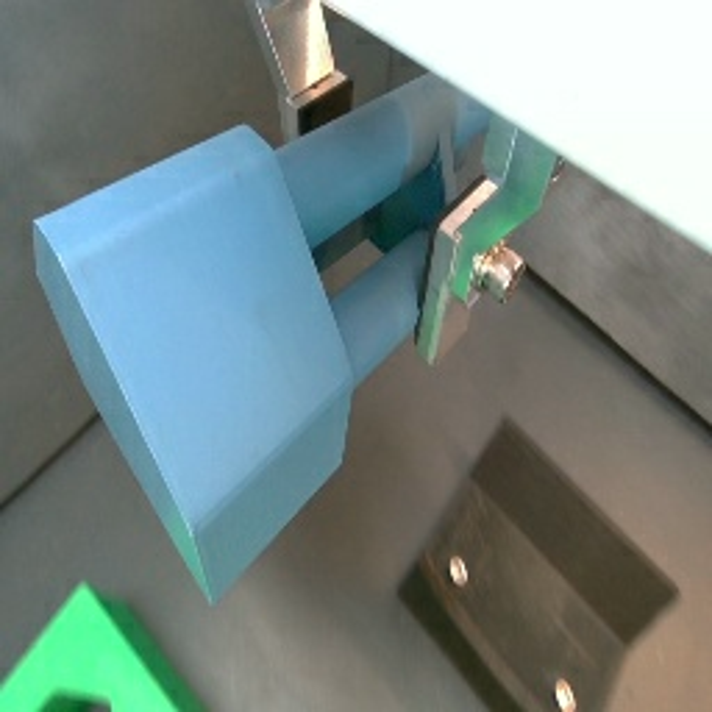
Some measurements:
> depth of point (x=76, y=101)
Looks like 27.5 cm.
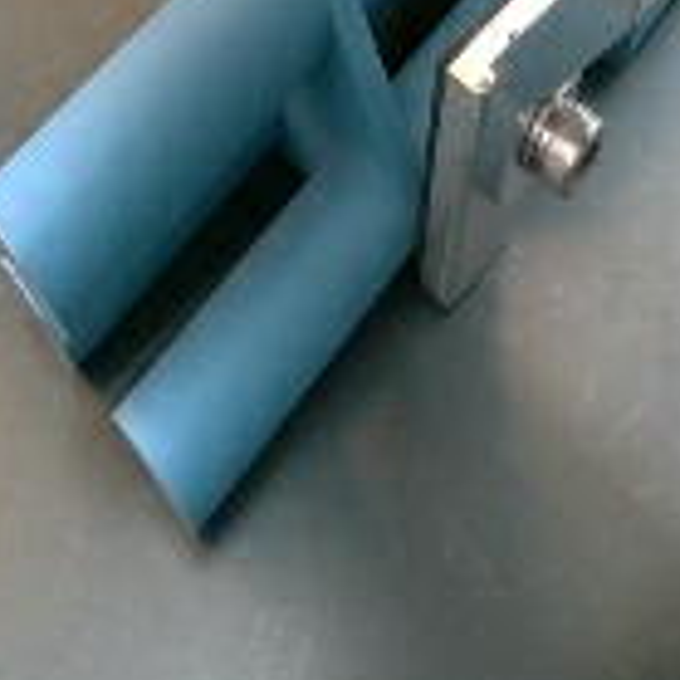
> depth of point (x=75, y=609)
Looks like 11.8 cm.
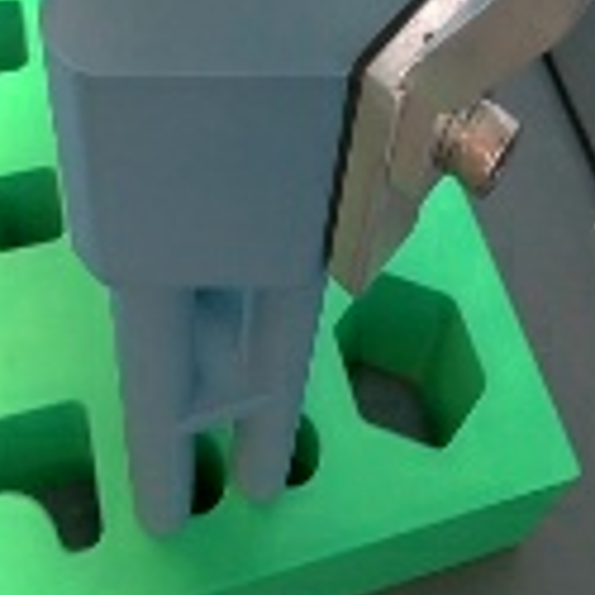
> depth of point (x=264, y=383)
Looks like 18.4 cm.
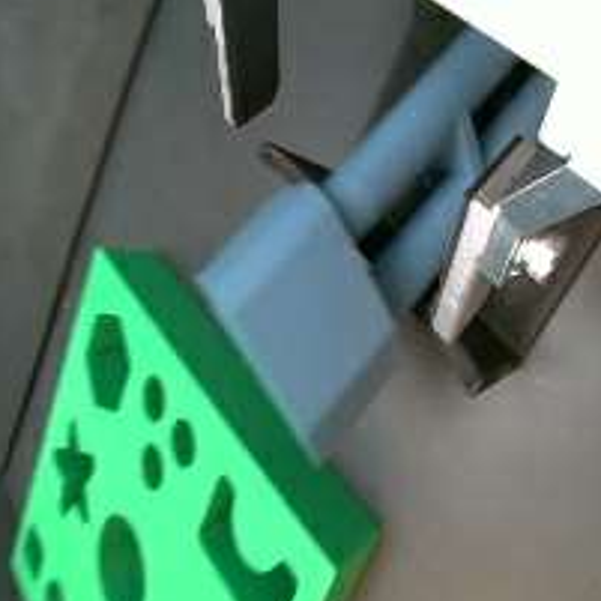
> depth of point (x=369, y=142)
Looks like 15.8 cm.
